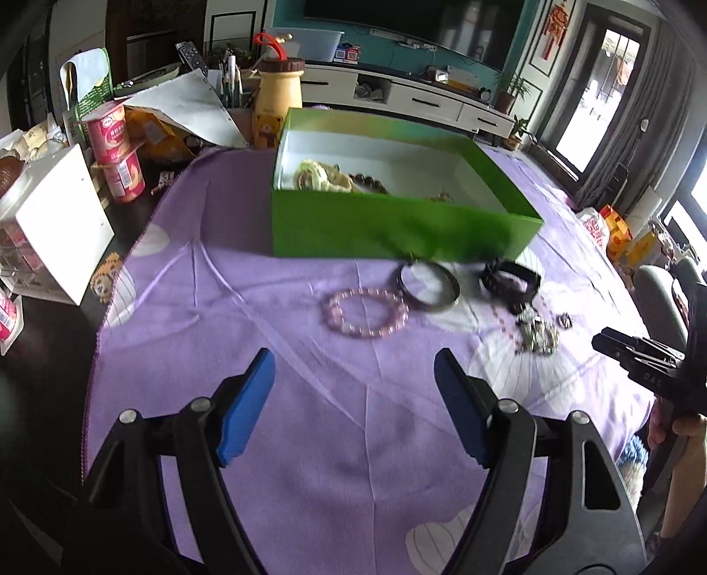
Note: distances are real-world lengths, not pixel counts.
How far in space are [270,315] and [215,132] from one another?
0.249 m

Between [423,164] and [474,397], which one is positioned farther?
[423,164]

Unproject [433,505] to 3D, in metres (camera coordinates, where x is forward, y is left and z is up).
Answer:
(0.130, -0.054, -0.151)

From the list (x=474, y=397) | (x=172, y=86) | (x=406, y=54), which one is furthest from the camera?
(x=406, y=54)

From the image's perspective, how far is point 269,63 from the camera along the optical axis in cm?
25.4

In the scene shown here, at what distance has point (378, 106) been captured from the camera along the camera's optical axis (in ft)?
5.276

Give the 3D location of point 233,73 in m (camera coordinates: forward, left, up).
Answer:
(0.291, 0.181, 0.312)

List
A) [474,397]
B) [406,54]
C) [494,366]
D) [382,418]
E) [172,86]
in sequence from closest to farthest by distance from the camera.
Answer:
[474,397]
[382,418]
[494,366]
[172,86]
[406,54]

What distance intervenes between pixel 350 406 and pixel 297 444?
1.73 inches

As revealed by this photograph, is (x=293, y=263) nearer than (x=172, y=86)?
Yes

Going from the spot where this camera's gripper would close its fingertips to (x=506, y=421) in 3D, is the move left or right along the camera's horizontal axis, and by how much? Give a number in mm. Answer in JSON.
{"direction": "right", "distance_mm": 45}

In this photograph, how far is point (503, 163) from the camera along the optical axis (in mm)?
538

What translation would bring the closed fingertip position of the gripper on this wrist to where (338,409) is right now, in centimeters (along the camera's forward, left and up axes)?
(3.4, 1.0, -5.0)

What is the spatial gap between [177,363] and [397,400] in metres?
0.159

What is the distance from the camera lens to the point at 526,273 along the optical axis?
264 millimetres

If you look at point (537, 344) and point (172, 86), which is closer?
point (537, 344)

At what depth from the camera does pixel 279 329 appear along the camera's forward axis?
19.1 centimetres

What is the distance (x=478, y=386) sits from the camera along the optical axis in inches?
3.19

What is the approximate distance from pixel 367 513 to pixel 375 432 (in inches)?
2.27

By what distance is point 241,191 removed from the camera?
277 mm

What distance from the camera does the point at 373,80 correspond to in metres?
1.527

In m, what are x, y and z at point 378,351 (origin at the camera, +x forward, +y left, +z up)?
(0.197, -0.019, -0.053)

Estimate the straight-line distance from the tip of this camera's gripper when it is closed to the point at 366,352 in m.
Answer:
0.068

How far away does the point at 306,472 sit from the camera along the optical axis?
0.442 feet

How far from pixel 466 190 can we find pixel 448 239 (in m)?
0.186

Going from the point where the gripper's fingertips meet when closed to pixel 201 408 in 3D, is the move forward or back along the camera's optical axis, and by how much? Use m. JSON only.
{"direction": "back", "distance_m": 0.064}
